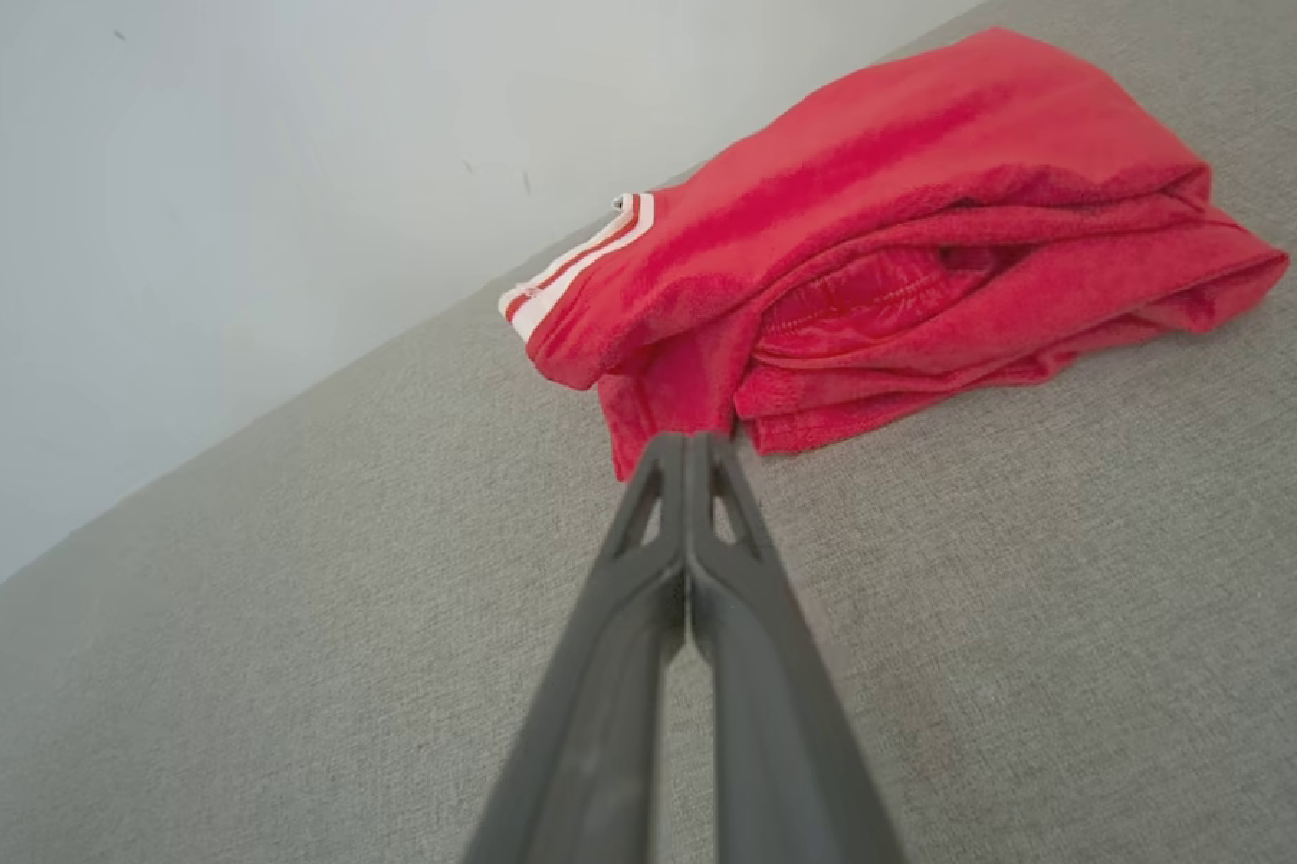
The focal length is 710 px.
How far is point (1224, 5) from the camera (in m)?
0.32
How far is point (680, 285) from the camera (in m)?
0.21
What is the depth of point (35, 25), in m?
0.47
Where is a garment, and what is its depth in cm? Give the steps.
Position in the image: (913, 239)
Opposite edges: (528, 357), (1191, 151)
Size in pixels = sqrt((1191 - 528)**2 + (357 - 151)**2) = 694 px
Real size ~ 19.6 cm
Distance = focal length * real size / size in pixels = 710 * 19.6 / 694 = 20.1 cm
